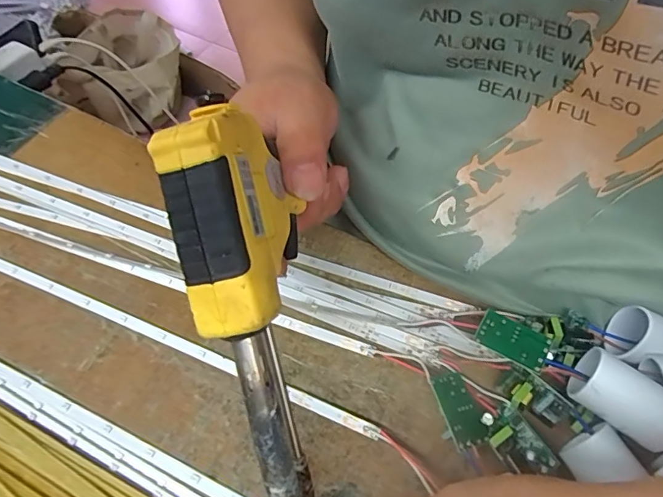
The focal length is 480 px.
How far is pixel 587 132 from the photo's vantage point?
0.697 feet

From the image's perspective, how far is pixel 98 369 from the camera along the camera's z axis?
273 millimetres

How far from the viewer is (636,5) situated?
164 millimetres

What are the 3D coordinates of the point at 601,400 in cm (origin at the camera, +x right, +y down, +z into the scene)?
(12.2, 6.8, 21.1)

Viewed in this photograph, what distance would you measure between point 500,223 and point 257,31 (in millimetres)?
208

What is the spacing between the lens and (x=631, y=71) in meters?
0.179

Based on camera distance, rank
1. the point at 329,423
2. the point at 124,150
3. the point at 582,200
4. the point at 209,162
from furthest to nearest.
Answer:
the point at 124,150 → the point at 329,423 → the point at 582,200 → the point at 209,162

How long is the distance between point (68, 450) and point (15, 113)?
0.832 feet

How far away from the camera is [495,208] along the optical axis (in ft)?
0.822

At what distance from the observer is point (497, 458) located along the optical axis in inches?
9.30

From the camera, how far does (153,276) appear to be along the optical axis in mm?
296

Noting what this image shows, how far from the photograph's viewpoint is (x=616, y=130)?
201 mm

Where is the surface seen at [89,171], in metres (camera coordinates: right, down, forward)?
(-0.160, -0.053, 0.337)

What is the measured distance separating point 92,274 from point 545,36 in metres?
0.278

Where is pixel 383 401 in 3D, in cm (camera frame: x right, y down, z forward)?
(2.8, 7.9, 25.8)

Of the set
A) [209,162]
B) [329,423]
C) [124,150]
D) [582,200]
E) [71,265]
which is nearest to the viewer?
[209,162]

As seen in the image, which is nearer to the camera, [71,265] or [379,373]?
[379,373]

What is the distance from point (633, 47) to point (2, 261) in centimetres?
34.7

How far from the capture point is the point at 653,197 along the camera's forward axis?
0.202m

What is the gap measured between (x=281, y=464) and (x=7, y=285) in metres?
0.202

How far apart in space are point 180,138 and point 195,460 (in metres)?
0.158

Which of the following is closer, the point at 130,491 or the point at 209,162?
the point at 209,162

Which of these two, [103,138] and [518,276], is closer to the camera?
[518,276]
